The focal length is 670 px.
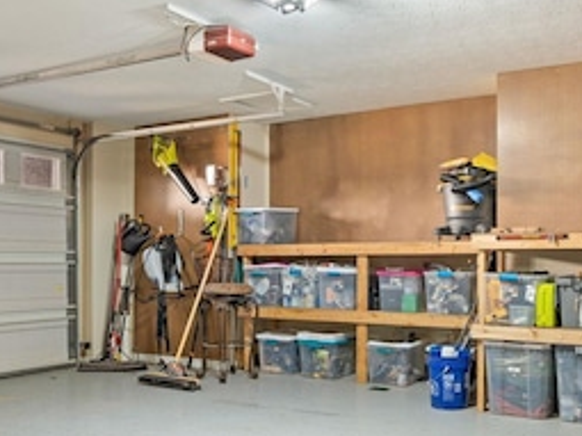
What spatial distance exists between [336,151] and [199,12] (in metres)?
2.78

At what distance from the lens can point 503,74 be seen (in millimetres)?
5012

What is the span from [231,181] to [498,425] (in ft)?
11.7

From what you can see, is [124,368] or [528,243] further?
[124,368]

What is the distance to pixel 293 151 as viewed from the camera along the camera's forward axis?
6744 millimetres

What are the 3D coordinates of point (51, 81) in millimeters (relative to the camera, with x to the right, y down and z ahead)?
(-1883, -1068, 5446)

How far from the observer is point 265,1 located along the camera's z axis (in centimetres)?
366

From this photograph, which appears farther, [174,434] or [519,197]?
[519,197]

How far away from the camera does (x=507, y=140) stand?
498 cm

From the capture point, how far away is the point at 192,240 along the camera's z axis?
7.06m

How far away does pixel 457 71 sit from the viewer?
5.03 m

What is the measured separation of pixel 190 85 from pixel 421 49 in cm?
202

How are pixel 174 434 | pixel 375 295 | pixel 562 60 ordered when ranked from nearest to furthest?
pixel 174 434
pixel 562 60
pixel 375 295

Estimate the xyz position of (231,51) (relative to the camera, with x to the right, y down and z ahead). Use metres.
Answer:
(-0.33, -0.93, 3.85)

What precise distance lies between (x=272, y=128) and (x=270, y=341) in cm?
218

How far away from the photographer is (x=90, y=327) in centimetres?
703

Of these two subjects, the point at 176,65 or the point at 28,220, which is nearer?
the point at 176,65

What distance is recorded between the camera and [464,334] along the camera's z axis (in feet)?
16.9

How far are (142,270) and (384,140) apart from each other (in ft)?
9.81

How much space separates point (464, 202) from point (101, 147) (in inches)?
158

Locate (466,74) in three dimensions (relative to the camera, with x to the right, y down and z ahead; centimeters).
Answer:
(135, -108, 509)

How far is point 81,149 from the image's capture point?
6.94 metres

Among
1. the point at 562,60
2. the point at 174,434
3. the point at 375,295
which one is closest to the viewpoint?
the point at 174,434
